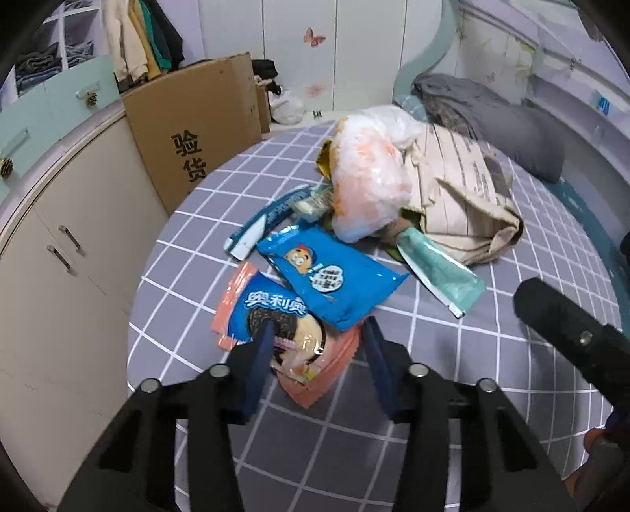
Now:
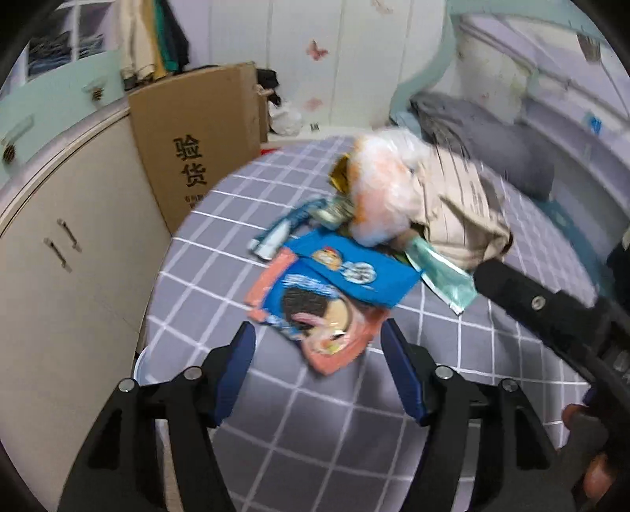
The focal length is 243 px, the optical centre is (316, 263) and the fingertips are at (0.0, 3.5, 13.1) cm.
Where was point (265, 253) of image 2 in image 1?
[239, 253]
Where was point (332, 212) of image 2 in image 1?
[314, 203]
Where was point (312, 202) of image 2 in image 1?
[293, 193]
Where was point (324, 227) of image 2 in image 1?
[304, 220]
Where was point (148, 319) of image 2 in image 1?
[130, 325]
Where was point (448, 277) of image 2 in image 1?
[447, 273]
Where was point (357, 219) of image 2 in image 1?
[336, 212]
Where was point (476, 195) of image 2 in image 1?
[480, 178]
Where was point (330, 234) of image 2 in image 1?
[310, 228]
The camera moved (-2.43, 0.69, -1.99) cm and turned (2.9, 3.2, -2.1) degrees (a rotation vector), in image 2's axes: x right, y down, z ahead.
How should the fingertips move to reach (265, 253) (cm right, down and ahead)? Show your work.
In image 1: (239, 253)
Lens distortion: small
Corrected for the turn = (239, 253) rotated by (-2.9, -3.2, 2.1) degrees = (224, 262)
Disparity in x = 224 − 265 = -41 px
Pixels from centre = 224 − 316 = -92 px
Depth = (focal length × move right − pixels from centre × move ahead) / disparity = (243 × (-2.43) − (-92) × (-1.99)) / (-41) = (-590.49 − 183.08) / (-41) = -773.57 / (-41) = 18.9 cm
Right of the camera = (x − centre x) × depth / focal length = (265 − 316) × 18.9 / 243 = -4.0 cm
Down from the camera = (y − centre y) × depth / focal length = (253 − 263) × 18.9 / 243 = -0.8 cm
From the fingertips = (right, down, depth) − fingertips = (-4.0, -0.8, 18.9) − (0.0, 3.5, 13.1) = (-4.0, -4.3, 5.8) cm
Would the fingertips close on that exact spot? no
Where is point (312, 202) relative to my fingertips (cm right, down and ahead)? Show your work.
In image 1: (293, 193)
Lens distortion: small
Corrected for the turn = (293, 193) rotated by (-2.9, -3.2, 2.1) degrees = (282, 205)
Disparity in x = 282 − 312 = -30 px
Pixels from centre = 282 − 316 = -34 px
Depth = (focal length × move right − pixels from centre × move ahead) / disparity = (243 × (-2.43) − (-34) × (-1.99)) / (-30) = (-590.49 − 67.66) / (-30) = -658.15 / (-30) = 21.9 cm
Right of the camera = (x − centre x) × depth / focal length = (312 − 316) × 21.9 / 243 = -0.4 cm
Down from the camera = (y − centre y) × depth / focal length = (202 − 263) × 21.9 / 243 = -5.5 cm
From the fingertips = (right, down, depth) − fingertips = (-0.4, -5.5, 21.9) − (0.0, 3.5, 13.1) = (-0.4, -9.0, 8.8) cm
Would the fingertips close on that exact spot? no
